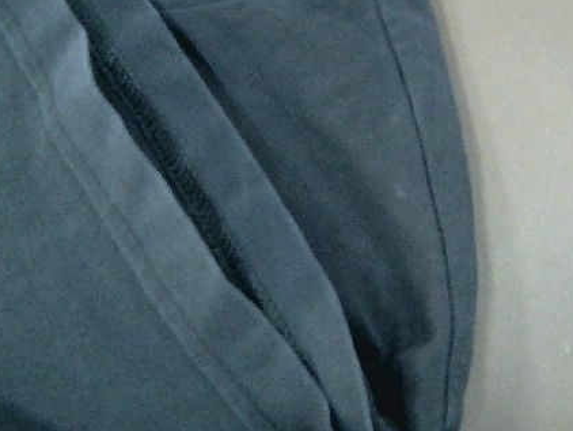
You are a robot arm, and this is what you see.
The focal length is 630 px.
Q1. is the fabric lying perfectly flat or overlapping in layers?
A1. overlapping in layers

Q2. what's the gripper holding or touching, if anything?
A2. no gripper visible, so can't tell

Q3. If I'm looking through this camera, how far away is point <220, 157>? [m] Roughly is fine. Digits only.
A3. 0.19

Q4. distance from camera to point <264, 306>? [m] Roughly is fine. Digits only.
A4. 0.17

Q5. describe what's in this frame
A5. A close-up of dark blue-grey fabric with stitched edges and overlapping layers, lying on a pale surface.

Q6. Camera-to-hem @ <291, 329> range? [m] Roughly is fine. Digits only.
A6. 0.17

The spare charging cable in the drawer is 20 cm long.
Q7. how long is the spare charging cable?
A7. The spare charging cable is 20 cm long.

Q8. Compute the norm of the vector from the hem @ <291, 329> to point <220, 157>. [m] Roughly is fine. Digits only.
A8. 0.06

